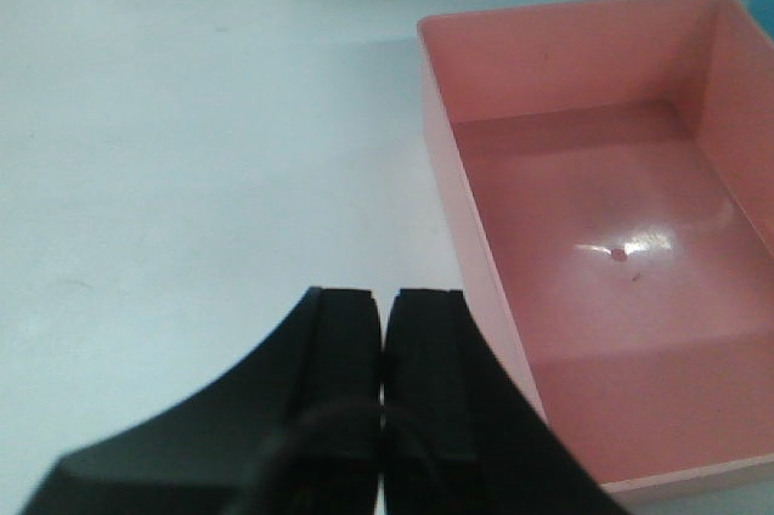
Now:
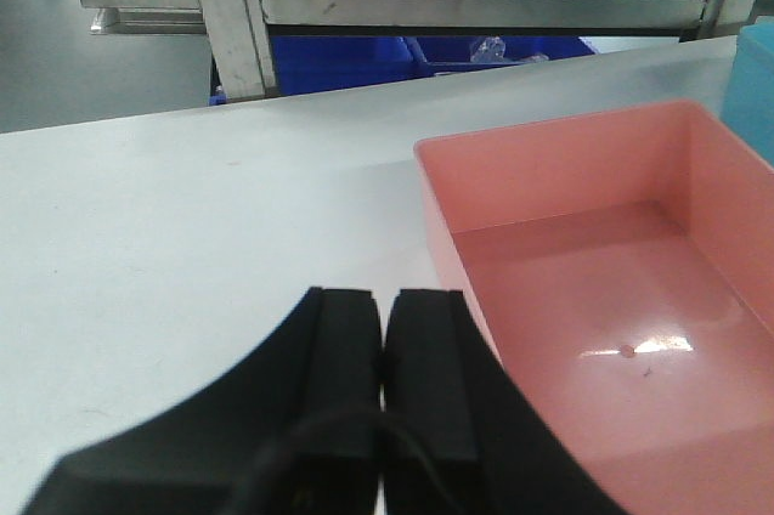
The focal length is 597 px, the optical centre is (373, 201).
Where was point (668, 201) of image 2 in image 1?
[682, 101]
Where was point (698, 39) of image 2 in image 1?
out of view
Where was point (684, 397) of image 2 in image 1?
[670, 303]
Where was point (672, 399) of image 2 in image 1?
[658, 303]
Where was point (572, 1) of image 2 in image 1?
out of view
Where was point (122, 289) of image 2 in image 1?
[101, 161]
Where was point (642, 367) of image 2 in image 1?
[632, 271]
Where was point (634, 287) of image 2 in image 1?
[634, 189]
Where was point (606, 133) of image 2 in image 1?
[630, 22]
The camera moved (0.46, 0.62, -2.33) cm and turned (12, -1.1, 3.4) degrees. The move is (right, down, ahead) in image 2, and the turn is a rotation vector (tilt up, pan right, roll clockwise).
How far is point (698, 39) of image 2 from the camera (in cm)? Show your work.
Match in image 1: out of view, so can't triangulate
Depth ~ 74.0 cm
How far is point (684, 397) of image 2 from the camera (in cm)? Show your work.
Match in image 1: (670, 303)
Lens distortion: small
Corrected for the turn = (670, 303) rotated by (-12, 1.1, -3.4) degrees = (712, 420)
Disparity in x = 712 - 684 = 28 px
Pixels from centre = 712 - 373 = 339 px
Depth = (focal length * move right - pixels from centre * move ahead) / disparity = (597 * 0.46 - 339 * (-2.33)) / 28 = (274.62 - (-789.87)) / 28 = 1064.49 / 28 = 38.0 cm
